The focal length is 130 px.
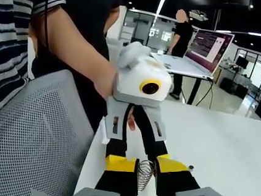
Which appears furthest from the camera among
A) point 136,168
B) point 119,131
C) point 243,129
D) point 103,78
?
point 243,129

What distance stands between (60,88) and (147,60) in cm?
17.7

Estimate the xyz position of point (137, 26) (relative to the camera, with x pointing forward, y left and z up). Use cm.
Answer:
(482.1, -21.9, 295.7)

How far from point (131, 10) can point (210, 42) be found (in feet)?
17.28

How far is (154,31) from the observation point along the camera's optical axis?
4743mm

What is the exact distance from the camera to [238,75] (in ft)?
11.62

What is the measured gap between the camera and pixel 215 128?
0.46 metres

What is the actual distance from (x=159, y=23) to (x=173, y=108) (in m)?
5.18

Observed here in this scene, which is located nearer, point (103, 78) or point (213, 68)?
point (103, 78)

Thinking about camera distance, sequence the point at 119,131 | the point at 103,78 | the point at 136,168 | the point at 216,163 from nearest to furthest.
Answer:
the point at 136,168, the point at 119,131, the point at 103,78, the point at 216,163

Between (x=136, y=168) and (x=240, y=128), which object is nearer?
(x=136, y=168)

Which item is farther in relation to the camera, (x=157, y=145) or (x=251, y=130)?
(x=251, y=130)

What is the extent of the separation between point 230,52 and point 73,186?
615.9cm

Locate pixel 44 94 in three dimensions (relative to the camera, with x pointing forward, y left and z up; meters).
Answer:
(0.196, 0.154, 0.008)

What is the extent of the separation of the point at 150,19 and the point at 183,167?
5.65 metres

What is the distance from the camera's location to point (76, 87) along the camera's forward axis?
0.998 ft

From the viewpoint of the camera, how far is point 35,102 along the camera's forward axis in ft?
0.58

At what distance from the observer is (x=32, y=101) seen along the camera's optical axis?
171 mm

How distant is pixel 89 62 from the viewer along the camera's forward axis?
0.24m

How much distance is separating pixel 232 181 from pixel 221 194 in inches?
2.86

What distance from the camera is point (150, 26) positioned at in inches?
186.63

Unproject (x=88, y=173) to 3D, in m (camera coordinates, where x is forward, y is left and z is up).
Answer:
(0.221, 0.088, -0.148)

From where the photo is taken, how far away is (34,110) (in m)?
0.17
